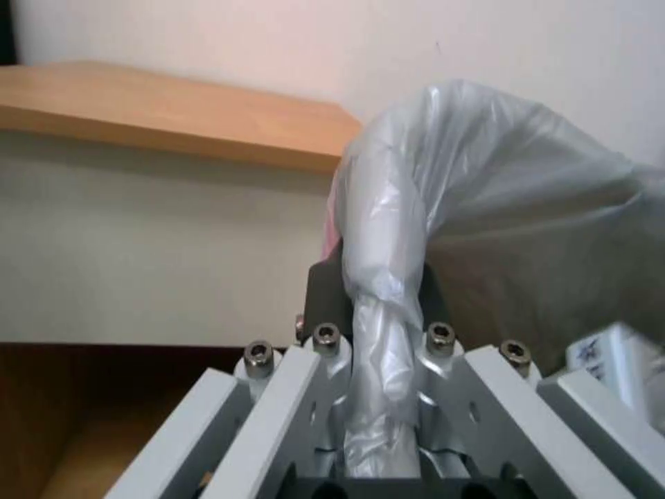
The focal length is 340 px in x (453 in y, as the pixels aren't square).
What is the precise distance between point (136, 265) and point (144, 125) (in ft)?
0.303

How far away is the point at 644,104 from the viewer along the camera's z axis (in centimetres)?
68.2

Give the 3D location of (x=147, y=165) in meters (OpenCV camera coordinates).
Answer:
(-0.142, -0.048, 0.262)

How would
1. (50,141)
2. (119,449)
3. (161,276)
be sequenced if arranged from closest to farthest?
(50,141)
(161,276)
(119,449)

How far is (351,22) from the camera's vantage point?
0.561 metres

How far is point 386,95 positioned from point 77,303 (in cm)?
50.7

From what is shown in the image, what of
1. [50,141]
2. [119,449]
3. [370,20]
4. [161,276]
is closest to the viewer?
[50,141]

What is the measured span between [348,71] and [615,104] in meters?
0.545

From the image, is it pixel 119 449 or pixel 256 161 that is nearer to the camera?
pixel 256 161

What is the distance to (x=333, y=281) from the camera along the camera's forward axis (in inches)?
4.83

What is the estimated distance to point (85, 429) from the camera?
49.3 cm

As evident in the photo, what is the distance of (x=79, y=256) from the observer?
0.907ft

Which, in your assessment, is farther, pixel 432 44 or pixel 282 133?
pixel 432 44

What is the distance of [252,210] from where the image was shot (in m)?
0.288

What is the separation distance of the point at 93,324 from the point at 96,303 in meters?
0.017

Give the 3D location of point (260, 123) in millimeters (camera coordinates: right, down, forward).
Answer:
(-67, -87, 316)

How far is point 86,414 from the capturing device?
1.644 ft

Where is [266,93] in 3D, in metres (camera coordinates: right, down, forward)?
(-0.106, -0.186, 0.545)

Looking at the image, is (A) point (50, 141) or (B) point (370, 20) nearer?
(A) point (50, 141)

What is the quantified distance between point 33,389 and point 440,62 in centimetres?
68.3

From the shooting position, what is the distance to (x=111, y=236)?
0.904 ft

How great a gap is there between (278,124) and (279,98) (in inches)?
8.11

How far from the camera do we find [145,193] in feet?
0.882
